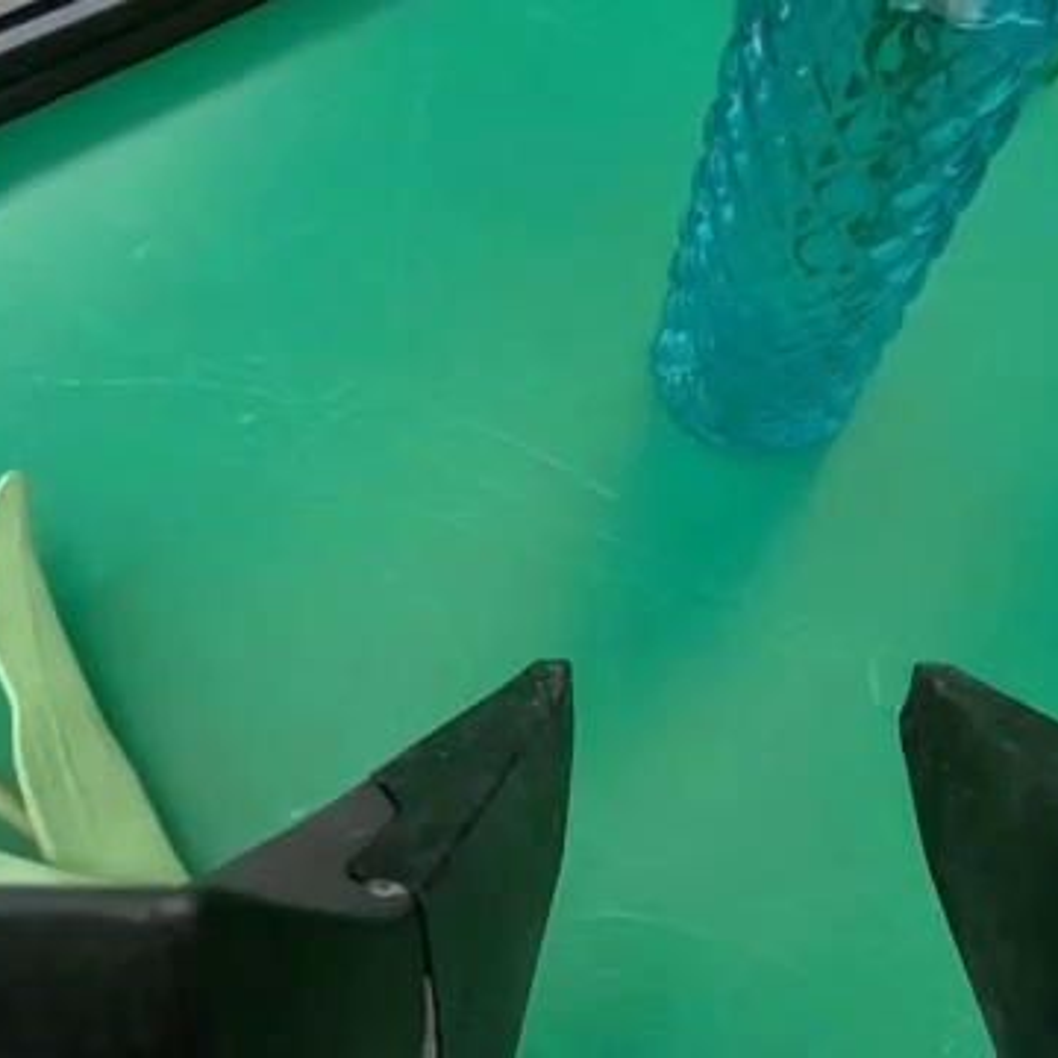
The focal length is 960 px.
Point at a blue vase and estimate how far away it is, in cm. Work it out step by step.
Position in the image: (856, 207)
Opposite edges: (709, 108), (943, 249)
Span in pixels = √((943 - 709)² + (249 - 108)²) = 273 px
Physical span ≈ 5.1 cm
Distance = focal length · physical span / span in pixels = 960 · 5.1 / 273 = 17.9 cm
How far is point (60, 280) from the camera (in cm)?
22.4
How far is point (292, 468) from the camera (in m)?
0.210
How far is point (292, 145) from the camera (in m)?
0.256
